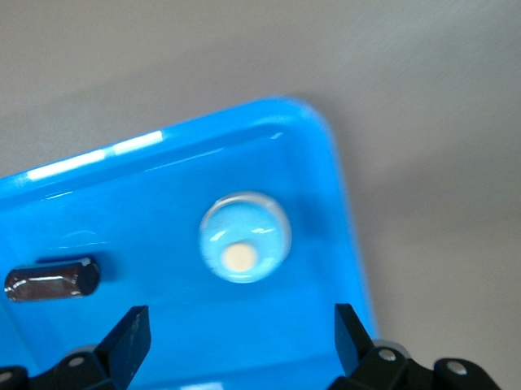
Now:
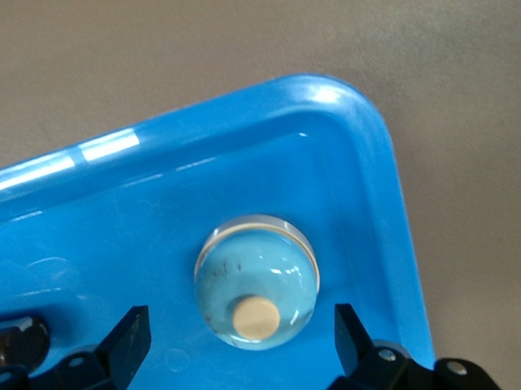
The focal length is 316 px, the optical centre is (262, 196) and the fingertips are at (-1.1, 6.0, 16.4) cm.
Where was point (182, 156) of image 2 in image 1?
[193, 149]
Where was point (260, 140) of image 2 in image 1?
[249, 139]
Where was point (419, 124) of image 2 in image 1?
[359, 129]
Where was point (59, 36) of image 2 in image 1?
[114, 63]
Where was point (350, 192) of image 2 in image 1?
[309, 176]
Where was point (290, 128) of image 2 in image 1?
[268, 132]
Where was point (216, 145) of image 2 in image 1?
[216, 142]
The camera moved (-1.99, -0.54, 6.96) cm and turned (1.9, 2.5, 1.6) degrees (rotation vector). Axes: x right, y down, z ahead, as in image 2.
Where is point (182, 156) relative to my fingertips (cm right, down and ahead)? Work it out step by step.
Same point in image 1: (193, 149)
Lens distortion: small
Without the rotation = (193, 149) rotated by (-1.9, -2.5, -1.6) degrees = (178, 161)
Shift in y = 161 - 156 = 5 px, too small to triangulate
Depth ≈ 14.9 cm
Right of the camera = (x - centre x) · depth / focal length = (182 - 262) · 14.9 / 316 = -3.8 cm
Down from the camera = (y - centre y) · depth / focal length = (156 - 196) · 14.9 / 316 = -1.9 cm
From the fingertips = (right, down, depth) - fingertips = (-3.8, -1.9, 14.9) - (-1.1, 6.0, 16.4) = (-2.7, -7.9, -1.5) cm
Would closing now pinch that exact spot? no
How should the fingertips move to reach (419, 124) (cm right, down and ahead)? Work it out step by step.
Same point in image 1: (359, 129)
Lens distortion: small
Without the rotation = (359, 129) rotated by (-1.9, -2.5, -1.6) degrees = (342, 138)
Shift in x = 342 - 419 = -77 px
Pixels from centre = 342 - 262 = 80 px
Depth = (focal length · move right - pixels from centre · move ahead) / shift = (316 · (-1.99) - 80 · 6.96) / (-77) = (-628.84 - 556.8) / (-77) = -1185.64 / (-77) = 15.4 cm
Right of the camera = (x - centre x) · depth / focal length = (419 - 262) · 15.4 / 316 = 7.7 cm
Down from the camera = (y - centre y) · depth / focal length = (124 - 196) · 15.4 / 316 = -3.5 cm
From the fingertips = (right, down, depth) - fingertips = (7.7, -3.5, 15.4) - (-1.1, 6.0, 16.4) = (8.8, -9.5, -1.0) cm
Would closing now pinch that exact spot? no
